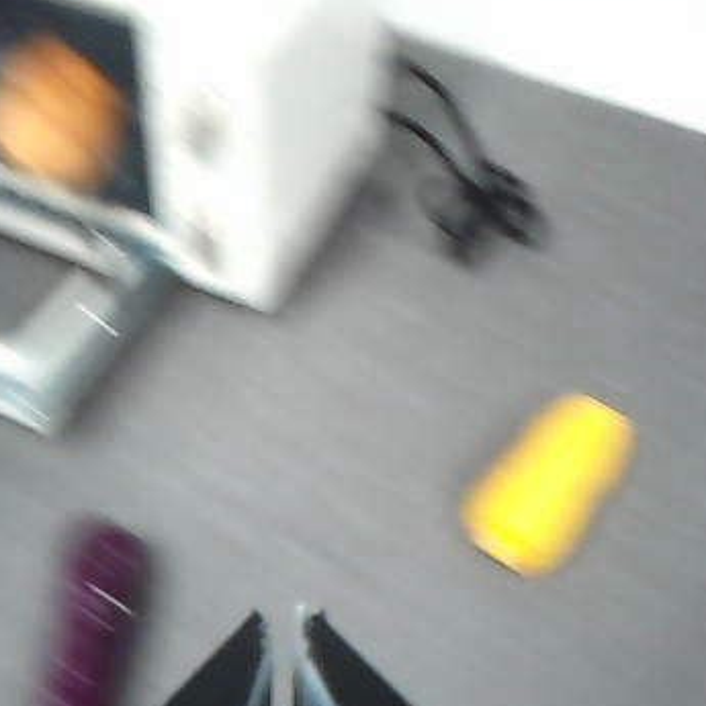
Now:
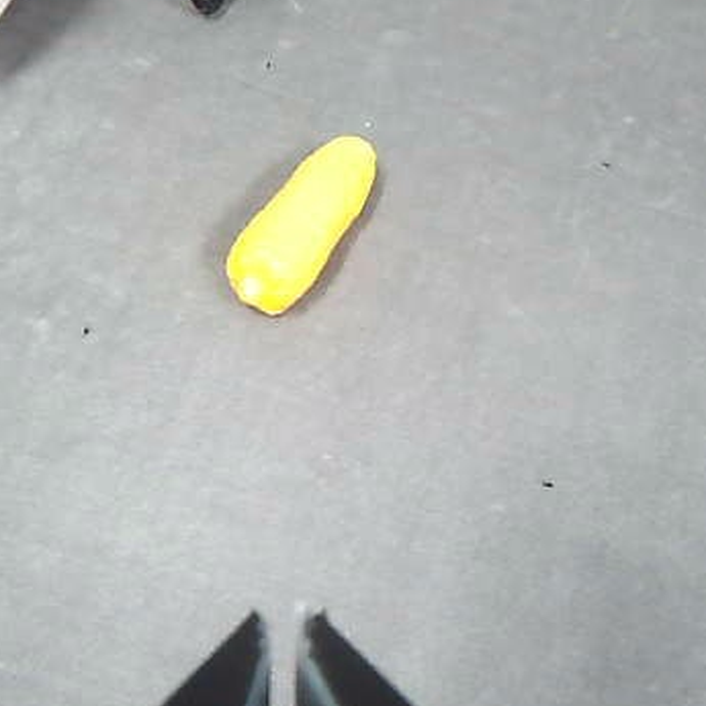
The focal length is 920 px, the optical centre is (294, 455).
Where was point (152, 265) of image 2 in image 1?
[403, 506]
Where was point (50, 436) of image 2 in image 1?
hidden
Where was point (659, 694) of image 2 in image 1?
out of view
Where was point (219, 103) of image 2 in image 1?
[474, 356]
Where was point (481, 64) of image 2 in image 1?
out of view
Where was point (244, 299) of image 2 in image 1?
[487, 552]
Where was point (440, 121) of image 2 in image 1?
[685, 386]
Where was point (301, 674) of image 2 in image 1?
on the gripper
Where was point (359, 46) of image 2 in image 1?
[608, 307]
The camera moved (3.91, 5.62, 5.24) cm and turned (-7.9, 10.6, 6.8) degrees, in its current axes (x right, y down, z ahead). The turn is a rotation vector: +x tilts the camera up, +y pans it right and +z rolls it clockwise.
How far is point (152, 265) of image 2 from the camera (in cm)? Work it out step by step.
Same point in image 1: (403, 506)
Lens distortion: small
With the camera's turn undone = (403, 506) rotated by (7.9, -10.6, -6.8) degrees = (230, 376)
Parallax in y = 376 - 265 = 111 px
Pixels from centre = 376 - 455 = -79 px
Depth = (focal length * move down - pixels from centre * move ahead) / parallax = (920 * 5.62 - (-79) * 5.24) / 111 = (5170.4 - (-413.96)) / 111 = 5584.36 / 111 = 50.3 cm
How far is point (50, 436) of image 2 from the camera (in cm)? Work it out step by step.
Same point in image 1: hidden, so can't triangulate
Estimated depth ~ 44.1 cm
